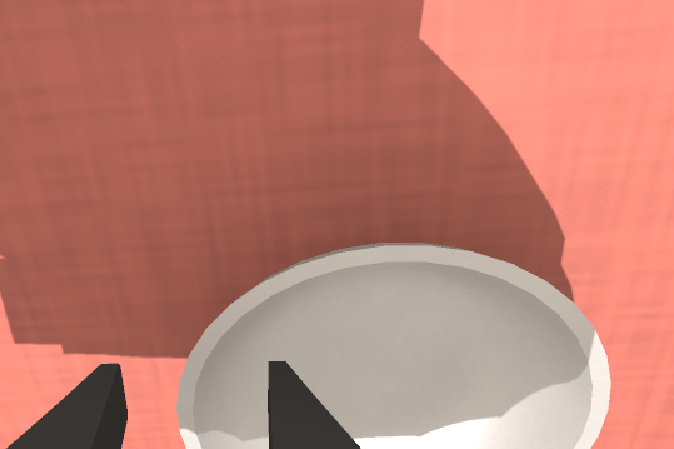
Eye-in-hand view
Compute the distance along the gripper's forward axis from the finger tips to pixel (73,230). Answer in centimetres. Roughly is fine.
2 cm ahead.
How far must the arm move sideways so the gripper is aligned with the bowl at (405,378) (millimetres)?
Maybe 42 mm to the right.
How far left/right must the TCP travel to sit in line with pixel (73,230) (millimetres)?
25 mm to the left.
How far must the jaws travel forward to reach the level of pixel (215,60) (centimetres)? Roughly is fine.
Roughly 2 cm ahead of the tips.
